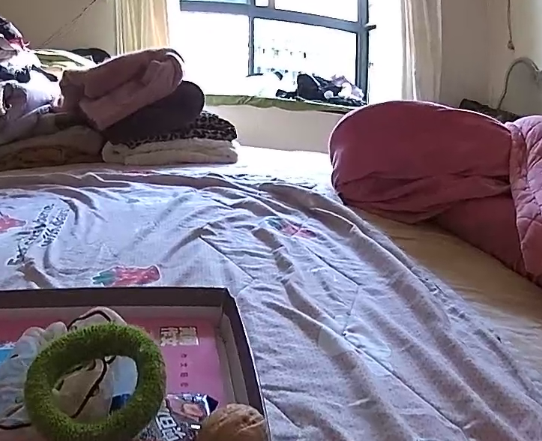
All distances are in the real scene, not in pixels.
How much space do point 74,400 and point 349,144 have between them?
82.7 centimetres

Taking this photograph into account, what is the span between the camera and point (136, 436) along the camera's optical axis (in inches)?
7.38

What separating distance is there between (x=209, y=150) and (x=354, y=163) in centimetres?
52.5

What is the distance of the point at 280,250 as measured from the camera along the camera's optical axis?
57.9 cm

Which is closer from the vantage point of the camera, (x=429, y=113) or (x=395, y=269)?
(x=395, y=269)

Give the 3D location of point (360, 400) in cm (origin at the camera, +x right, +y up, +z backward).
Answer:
(6.6, -11.8, -29.8)

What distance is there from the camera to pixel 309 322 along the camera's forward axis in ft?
1.330

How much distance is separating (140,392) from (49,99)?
4.668 ft

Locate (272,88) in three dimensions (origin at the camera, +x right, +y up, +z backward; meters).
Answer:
(0.052, 0.943, -3.215)

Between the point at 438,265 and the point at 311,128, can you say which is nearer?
the point at 438,265

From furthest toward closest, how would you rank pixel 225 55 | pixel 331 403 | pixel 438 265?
pixel 225 55 > pixel 438 265 > pixel 331 403

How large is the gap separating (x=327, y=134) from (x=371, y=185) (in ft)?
7.391

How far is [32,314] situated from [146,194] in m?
0.465

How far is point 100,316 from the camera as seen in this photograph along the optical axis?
0.279 m

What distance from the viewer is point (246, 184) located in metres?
0.930

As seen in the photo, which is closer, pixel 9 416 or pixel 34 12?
pixel 9 416

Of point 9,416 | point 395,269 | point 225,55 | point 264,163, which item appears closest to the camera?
point 9,416

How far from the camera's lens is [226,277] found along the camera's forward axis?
501 mm

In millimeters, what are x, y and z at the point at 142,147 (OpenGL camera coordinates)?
(-345, 215, -1259)

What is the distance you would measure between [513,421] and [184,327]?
27.9cm

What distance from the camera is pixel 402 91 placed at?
2922mm

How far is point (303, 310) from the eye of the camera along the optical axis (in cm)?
44.1

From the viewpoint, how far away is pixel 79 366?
0.236 m
